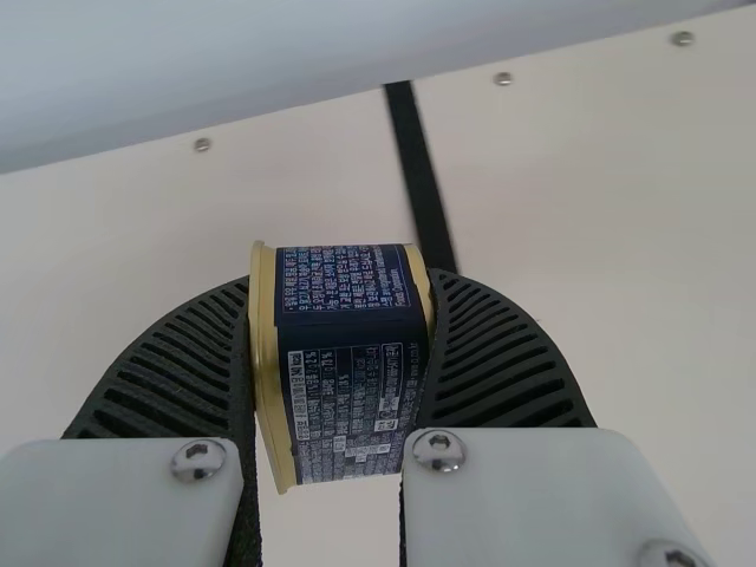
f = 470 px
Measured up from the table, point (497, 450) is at 8.9 inches.
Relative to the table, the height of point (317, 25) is 1.4 inches.
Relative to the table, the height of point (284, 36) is 1.3 inches.
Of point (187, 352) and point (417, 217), point (187, 352) is higher.
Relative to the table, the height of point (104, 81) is 1.2 inches.
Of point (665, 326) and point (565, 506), point (565, 506) is higher.
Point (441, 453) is 9.0 inches above the table.
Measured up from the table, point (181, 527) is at 9.4 inches.
